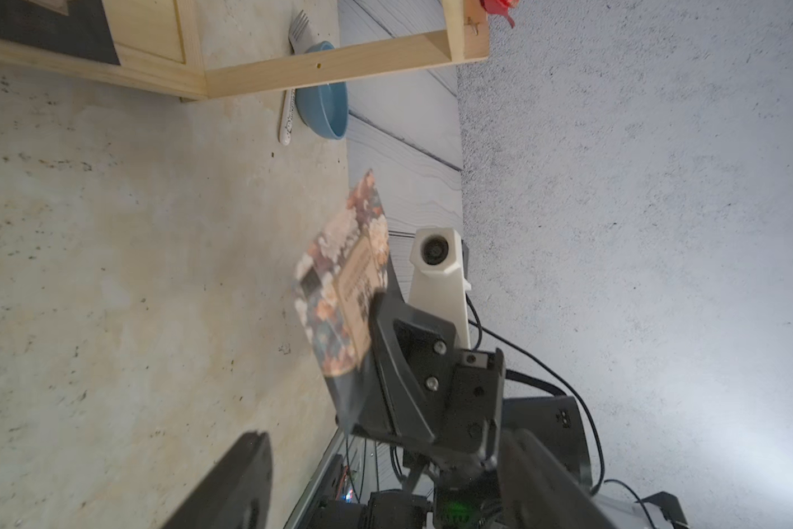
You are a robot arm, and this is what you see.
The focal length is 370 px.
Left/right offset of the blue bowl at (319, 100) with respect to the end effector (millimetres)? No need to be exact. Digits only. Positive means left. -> +68
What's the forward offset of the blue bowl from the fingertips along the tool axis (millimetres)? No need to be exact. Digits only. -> 415
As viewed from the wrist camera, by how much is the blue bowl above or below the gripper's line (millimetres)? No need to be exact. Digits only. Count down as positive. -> -11
